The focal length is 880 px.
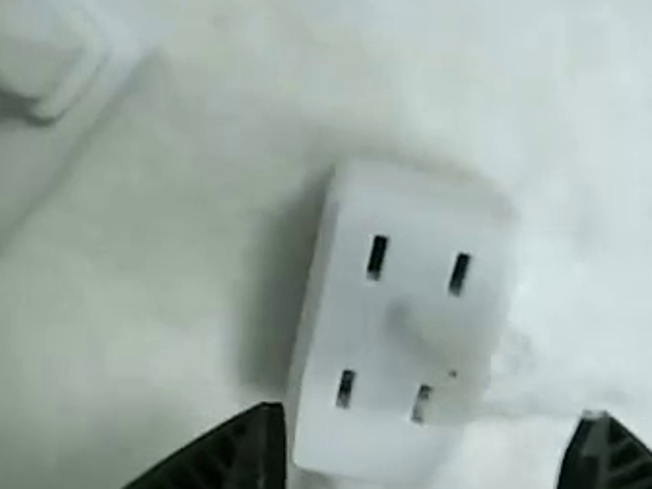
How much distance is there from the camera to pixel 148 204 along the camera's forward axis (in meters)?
0.148

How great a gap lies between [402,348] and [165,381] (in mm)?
48

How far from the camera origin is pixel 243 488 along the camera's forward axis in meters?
0.116

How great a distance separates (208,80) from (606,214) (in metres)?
0.067

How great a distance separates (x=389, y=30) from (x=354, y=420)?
0.061 meters

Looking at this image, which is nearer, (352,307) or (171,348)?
(352,307)

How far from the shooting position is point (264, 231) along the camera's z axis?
149 mm

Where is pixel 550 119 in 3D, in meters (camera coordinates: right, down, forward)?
(0.035, -0.019, 0.139)

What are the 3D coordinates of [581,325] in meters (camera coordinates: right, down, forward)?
(0.044, 0.014, 0.151)

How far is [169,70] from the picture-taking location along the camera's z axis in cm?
14.1

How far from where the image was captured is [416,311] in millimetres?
135

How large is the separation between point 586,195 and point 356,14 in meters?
0.046

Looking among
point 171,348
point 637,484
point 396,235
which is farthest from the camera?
point 171,348

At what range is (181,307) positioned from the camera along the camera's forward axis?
15.5 cm

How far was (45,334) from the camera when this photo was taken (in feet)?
0.520

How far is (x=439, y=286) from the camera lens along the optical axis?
134mm

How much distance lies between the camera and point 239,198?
0.482 ft

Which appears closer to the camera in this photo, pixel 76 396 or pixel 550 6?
pixel 550 6

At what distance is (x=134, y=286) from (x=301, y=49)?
5.0 centimetres

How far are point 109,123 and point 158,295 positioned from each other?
3.1 centimetres

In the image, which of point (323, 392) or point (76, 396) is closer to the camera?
point (323, 392)

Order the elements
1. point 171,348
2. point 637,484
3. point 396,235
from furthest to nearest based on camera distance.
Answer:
point 171,348, point 396,235, point 637,484

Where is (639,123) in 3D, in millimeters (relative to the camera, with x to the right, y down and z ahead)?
(48, -19, 138)
